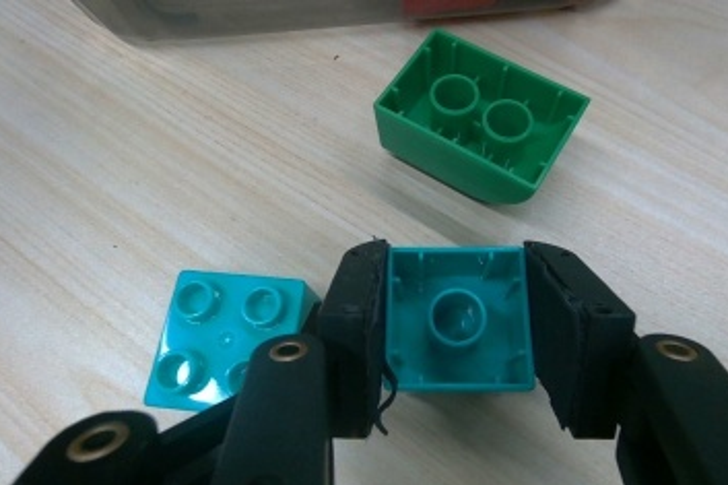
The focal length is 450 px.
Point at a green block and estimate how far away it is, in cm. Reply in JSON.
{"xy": [481, 128], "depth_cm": 11.8}
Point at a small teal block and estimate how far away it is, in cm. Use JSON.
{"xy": [456, 318], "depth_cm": 9.3}
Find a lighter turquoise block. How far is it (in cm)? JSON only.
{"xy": [223, 337], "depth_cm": 10.2}
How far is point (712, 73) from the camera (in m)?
0.147
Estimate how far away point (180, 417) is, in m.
0.110
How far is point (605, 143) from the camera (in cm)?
13.9
